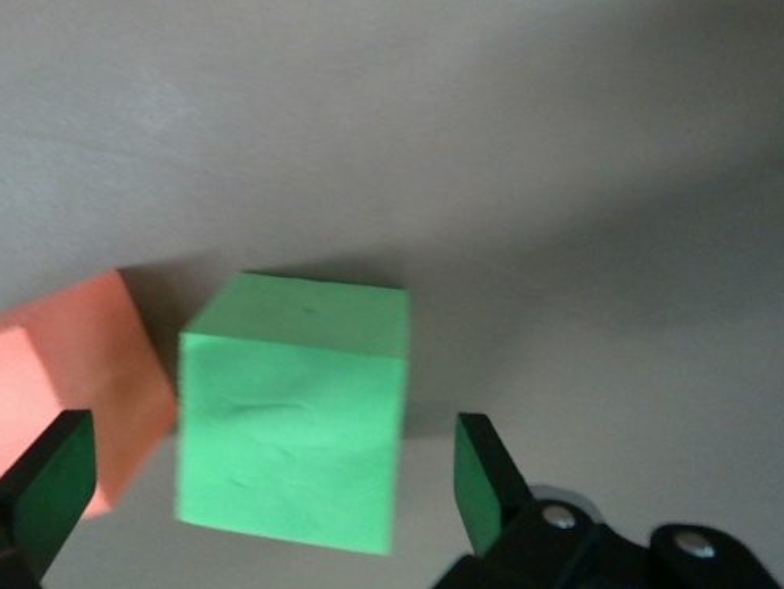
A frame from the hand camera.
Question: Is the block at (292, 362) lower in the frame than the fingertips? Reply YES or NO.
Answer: NO

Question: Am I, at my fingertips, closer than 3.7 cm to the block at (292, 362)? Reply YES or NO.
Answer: YES

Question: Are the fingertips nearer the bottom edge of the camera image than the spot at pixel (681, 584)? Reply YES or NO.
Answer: NO

